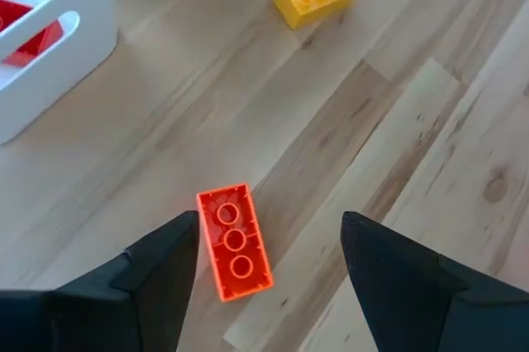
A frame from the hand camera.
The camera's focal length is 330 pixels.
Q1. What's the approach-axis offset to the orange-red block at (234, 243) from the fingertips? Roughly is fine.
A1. 7 cm

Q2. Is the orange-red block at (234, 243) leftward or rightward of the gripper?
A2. left

